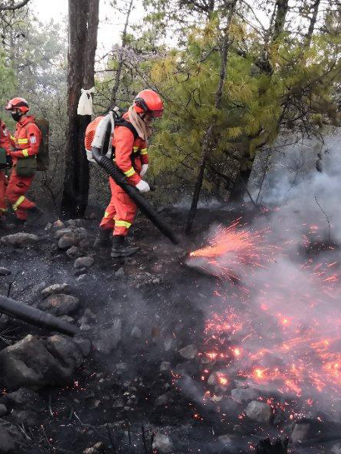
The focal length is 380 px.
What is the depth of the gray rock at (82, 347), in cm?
441.8
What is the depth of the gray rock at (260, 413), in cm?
357.8
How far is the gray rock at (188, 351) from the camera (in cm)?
436.7
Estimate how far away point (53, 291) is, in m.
5.227
